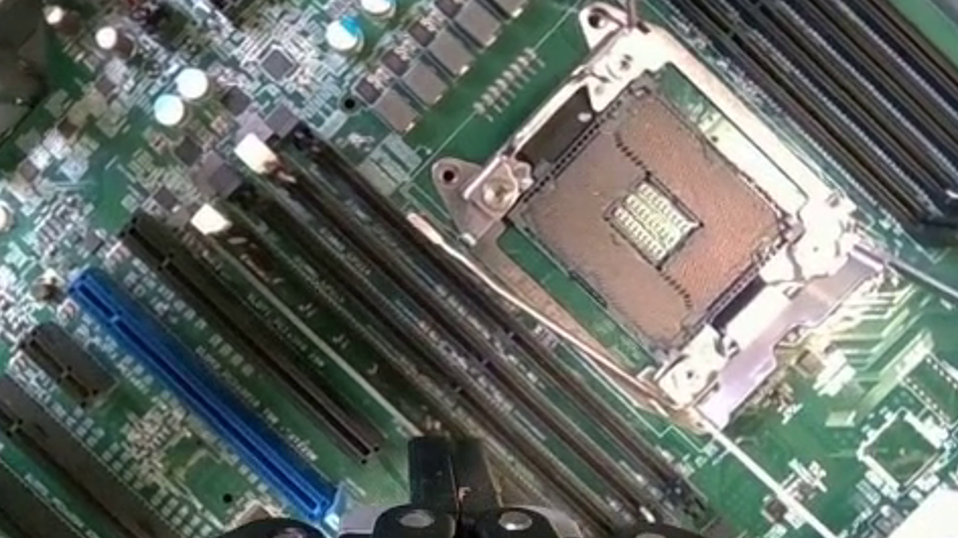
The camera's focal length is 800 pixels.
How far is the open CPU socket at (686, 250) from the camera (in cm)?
20.1
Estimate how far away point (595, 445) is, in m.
0.214
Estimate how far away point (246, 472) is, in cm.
22.1
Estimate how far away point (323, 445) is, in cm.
21.9
